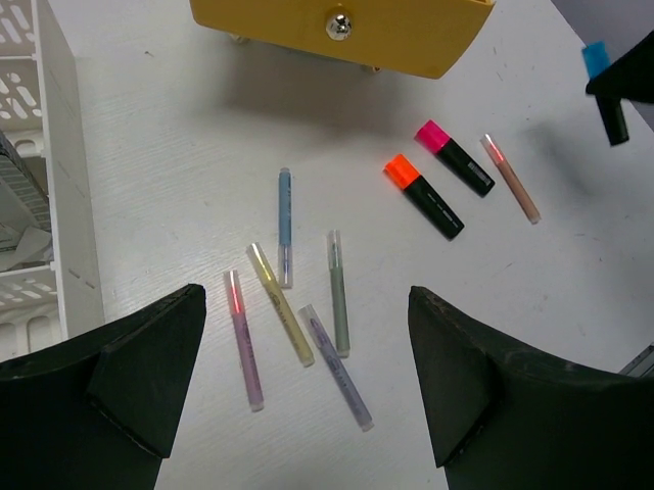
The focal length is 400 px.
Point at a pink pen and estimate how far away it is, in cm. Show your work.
Location: (244, 338)
Edge pixels: (229, 271), (258, 410)
Apparent span = sqrt((258 - 229)**2 + (410 - 271)**2) = 142 px
Actual span ~ 12.1 cm
Depth = focal length * actual span / apparent span = 400 * 12.1 / 142 = 34.1 cm
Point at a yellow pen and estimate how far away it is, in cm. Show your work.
Location: (283, 314)
Edge pixels: (250, 244), (310, 365)
Apparent span = sqrt((310 - 250)**2 + (365 - 244)**2) = 135 px
Actual span ~ 12.1 cm
Depth = focal length * actual span / apparent span = 400 * 12.1 / 135 = 35.9 cm
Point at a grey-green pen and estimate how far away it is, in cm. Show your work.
Location: (337, 294)
Edge pixels: (332, 231), (343, 357)
Apparent span = sqrt((343 - 332)**2 + (357 - 231)**2) = 126 px
Actual span ~ 11.9 cm
Depth = focal length * actual span / apparent span = 400 * 11.9 / 126 = 37.8 cm
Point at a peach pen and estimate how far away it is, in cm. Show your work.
Location: (509, 178)
Edge pixels: (484, 136), (537, 222)
Apparent span = sqrt((537 - 484)**2 + (222 - 136)**2) = 101 px
Actual span ~ 11.9 cm
Depth = focal length * actual span / apparent span = 400 * 11.9 / 101 = 47.1 cm
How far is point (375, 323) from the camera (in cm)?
37.9
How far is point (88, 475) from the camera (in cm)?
8.0
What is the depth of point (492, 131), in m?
0.492
